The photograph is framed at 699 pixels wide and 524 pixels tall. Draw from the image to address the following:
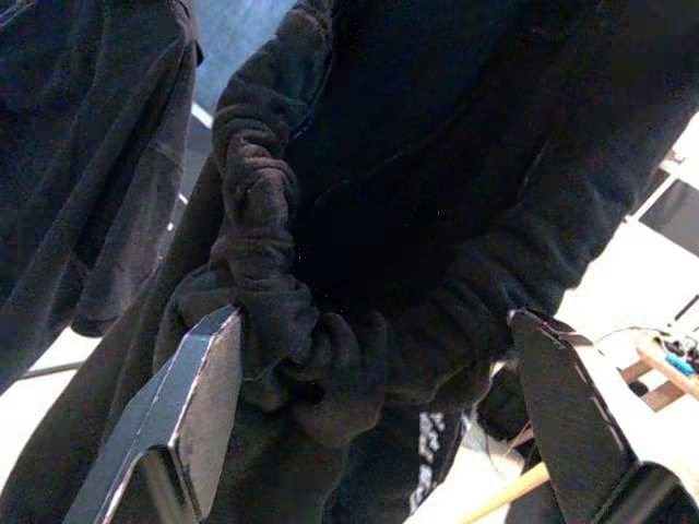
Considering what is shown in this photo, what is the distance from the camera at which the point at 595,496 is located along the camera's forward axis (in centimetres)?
7.5

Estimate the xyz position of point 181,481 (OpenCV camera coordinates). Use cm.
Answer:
(-2.7, 3.6, 7.0)

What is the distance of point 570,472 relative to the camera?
0.264ft

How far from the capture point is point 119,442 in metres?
0.067

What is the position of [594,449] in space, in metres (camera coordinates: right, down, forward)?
(0.040, 0.032, 0.073)

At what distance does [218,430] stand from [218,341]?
1.7cm

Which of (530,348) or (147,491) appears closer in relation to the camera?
(147,491)

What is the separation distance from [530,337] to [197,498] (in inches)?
3.00

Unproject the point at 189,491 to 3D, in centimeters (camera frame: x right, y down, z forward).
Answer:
(-2.7, 3.9, 7.2)

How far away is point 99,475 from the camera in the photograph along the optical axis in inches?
2.49

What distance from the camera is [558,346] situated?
0.291 ft

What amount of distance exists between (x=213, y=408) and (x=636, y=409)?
7.3 cm

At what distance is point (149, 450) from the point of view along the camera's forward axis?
0.063 m

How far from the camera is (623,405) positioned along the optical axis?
73 millimetres

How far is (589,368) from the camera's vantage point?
0.262ft

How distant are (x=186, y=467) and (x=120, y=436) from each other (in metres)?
0.011

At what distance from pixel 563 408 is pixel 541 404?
1.1 cm

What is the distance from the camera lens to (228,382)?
3.65 inches

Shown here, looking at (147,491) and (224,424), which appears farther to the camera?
(224,424)
